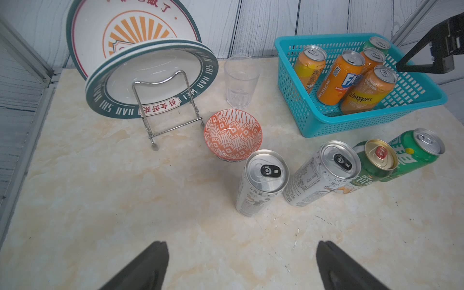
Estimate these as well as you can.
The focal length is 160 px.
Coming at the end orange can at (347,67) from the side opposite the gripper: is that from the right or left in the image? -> Right.
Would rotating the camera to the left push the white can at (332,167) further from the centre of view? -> Yes.
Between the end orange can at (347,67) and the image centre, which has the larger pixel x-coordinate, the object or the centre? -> The object.
